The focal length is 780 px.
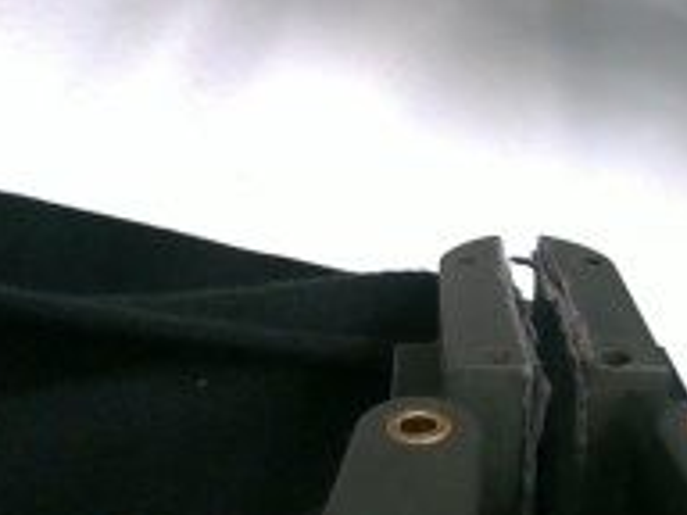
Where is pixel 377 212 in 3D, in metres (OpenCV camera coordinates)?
(0.008, -0.010, 0.173)

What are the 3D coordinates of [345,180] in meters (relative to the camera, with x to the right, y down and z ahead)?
(0.001, -0.017, 0.177)

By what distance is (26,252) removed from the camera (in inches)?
6.19

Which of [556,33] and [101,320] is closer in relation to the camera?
[101,320]

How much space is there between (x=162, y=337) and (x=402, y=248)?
0.188 feet

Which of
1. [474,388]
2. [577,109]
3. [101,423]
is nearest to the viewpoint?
[474,388]

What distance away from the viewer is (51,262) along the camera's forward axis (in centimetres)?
15.7

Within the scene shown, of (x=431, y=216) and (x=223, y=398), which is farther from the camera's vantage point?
(x=431, y=216)

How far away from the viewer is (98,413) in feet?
0.41

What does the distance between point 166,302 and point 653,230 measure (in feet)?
0.36

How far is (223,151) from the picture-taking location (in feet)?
0.58

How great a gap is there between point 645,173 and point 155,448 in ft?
0.43

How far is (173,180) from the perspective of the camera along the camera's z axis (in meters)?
0.17

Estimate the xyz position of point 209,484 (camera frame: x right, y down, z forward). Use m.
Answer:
(-0.020, 0.034, 0.120)

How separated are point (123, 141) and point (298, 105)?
0.04m

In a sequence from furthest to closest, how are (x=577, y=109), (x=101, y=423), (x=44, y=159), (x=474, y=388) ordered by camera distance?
(x=577, y=109) → (x=44, y=159) → (x=101, y=423) → (x=474, y=388)

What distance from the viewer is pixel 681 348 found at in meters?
0.16

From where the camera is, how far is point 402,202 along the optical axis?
0.17 m

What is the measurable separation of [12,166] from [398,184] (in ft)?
0.26

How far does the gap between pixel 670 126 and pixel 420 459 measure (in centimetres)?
15.9

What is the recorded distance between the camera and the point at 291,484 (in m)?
0.12

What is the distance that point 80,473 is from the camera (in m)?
0.12

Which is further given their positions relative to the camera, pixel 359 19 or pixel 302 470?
pixel 359 19
